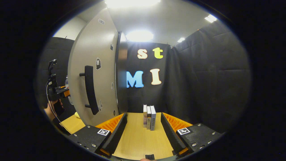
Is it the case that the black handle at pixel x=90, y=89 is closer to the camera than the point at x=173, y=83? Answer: Yep
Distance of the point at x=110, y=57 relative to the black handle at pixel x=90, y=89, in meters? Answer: 0.282 metres or so.
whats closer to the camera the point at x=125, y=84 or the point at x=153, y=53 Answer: The point at x=125, y=84 is nearer the lens.
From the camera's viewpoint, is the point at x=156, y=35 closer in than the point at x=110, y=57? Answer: Nope
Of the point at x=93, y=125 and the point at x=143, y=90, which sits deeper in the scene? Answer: I'd go with the point at x=143, y=90.
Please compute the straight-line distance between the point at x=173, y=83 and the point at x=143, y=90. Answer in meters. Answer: Just about 0.465 metres.
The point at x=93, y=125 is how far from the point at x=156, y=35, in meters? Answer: About 2.892 metres, straight-line.
